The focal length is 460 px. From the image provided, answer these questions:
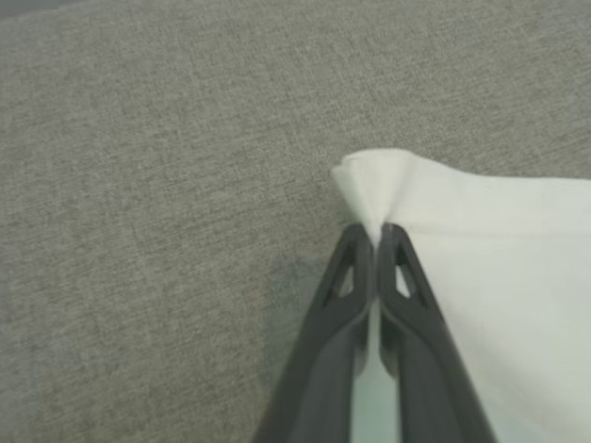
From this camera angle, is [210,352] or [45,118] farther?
[45,118]

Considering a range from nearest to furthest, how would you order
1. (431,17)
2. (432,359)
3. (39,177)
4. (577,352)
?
(432,359)
(577,352)
(39,177)
(431,17)

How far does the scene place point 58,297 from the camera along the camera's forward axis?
133mm

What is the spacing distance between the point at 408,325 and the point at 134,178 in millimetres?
100

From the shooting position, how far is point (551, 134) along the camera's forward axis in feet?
0.49

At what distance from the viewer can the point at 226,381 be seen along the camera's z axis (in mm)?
126

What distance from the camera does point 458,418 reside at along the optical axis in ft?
0.20

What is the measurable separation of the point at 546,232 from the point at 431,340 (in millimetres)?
83

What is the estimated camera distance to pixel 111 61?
161mm

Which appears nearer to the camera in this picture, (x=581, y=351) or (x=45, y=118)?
(x=581, y=351)

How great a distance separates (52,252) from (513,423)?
136 mm

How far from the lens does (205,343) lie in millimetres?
129

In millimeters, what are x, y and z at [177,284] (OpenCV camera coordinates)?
(-32, 17, 134)

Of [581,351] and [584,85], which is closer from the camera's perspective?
[581,351]

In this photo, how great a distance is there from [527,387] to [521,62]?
11.6 cm

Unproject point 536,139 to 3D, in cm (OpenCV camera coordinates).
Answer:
(8.4, -2.9, 14.9)

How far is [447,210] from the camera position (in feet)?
0.44

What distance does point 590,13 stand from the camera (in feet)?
0.56

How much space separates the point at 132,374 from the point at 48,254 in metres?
0.04

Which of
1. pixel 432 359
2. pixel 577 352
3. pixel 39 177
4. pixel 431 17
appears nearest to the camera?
pixel 432 359

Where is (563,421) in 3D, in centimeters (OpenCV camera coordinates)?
(7.3, 5.5, 11.6)

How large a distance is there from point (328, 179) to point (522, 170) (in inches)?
2.59

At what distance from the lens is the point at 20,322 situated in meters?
0.13
